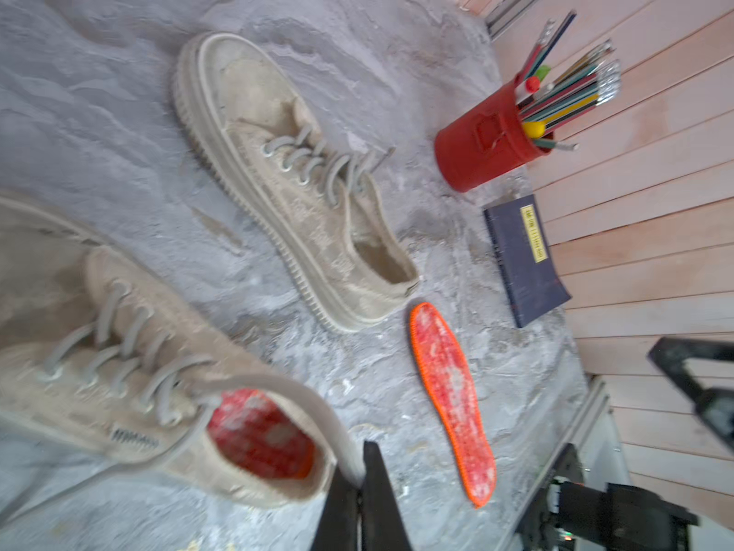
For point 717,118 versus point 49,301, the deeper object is point 717,118.
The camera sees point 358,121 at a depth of 35 centimetres.
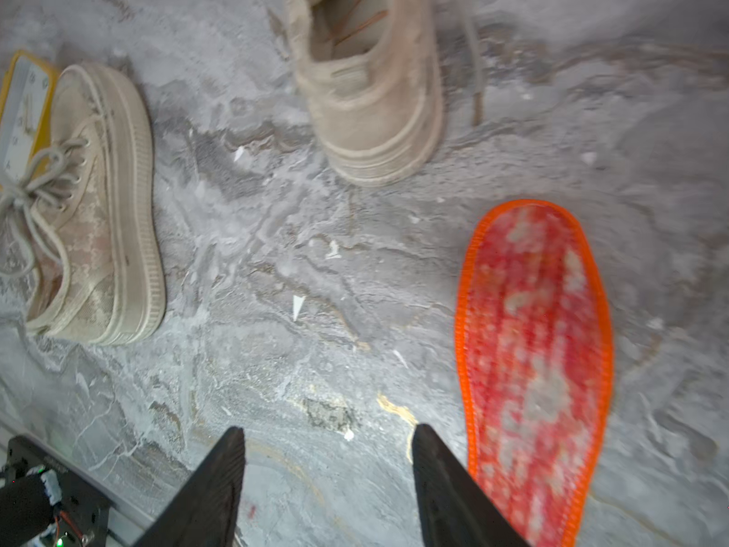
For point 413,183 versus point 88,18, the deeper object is point 88,18.
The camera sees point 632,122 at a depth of 18 centimetres.
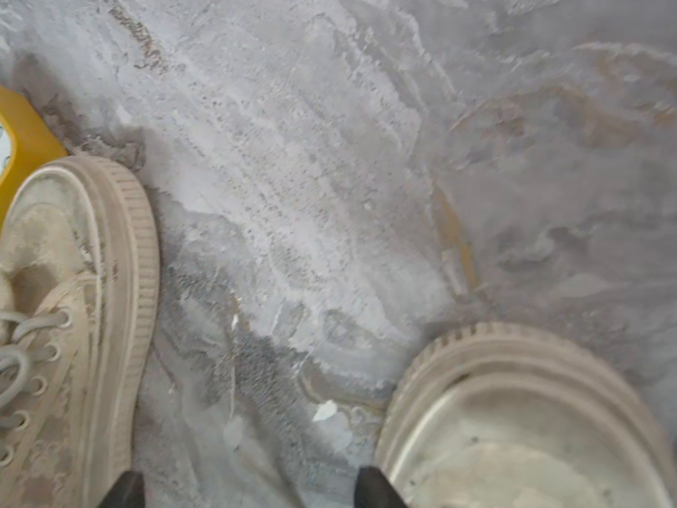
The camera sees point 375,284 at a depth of 21 centimetres.
